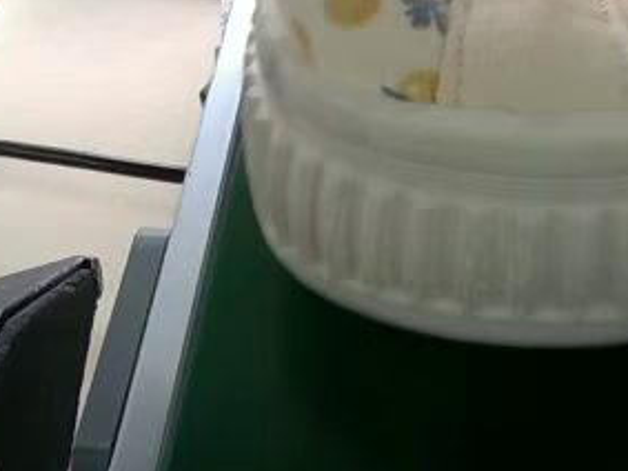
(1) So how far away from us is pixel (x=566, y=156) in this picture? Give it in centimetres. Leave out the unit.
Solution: 7.4
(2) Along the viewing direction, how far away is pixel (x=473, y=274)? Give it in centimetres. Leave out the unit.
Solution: 7.9
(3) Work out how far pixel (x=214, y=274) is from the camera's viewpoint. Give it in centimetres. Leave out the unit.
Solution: 11.0
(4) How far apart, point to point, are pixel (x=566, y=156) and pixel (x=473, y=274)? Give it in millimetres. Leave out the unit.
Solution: 13
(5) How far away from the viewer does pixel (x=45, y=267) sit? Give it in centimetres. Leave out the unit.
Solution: 9.4
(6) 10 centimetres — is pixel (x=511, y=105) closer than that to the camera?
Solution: yes
